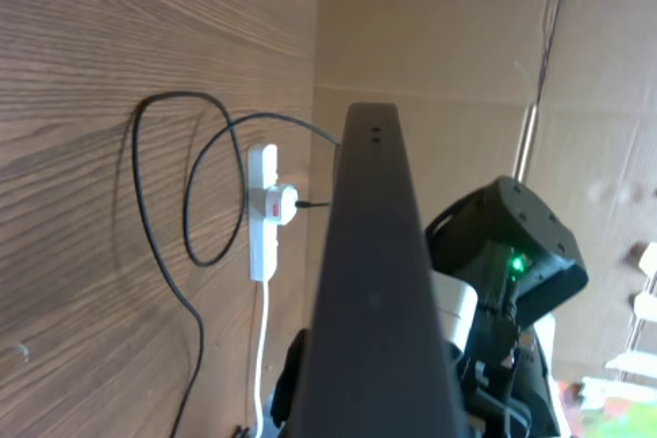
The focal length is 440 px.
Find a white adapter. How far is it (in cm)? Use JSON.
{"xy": [273, 196], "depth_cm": 61.3}
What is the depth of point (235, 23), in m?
0.509
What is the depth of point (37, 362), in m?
0.287
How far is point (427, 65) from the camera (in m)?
0.853
